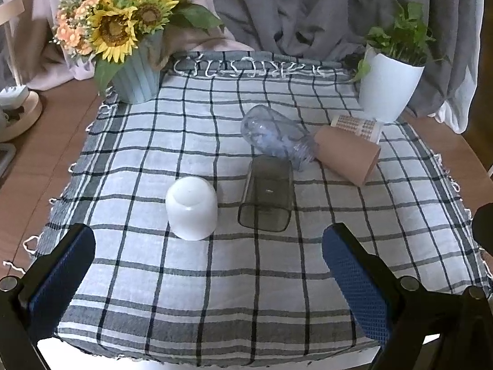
Question: Work out how far the sunflower pot at (137, 79) is from the camera's viewpoint. I need it in cm. Answer in JSON.
Answer: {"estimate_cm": 54.9}

Question: Can I get the width of the white cup at (192, 195)? I need it in cm. Answer in JSON.
Answer: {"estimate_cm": 6.2}

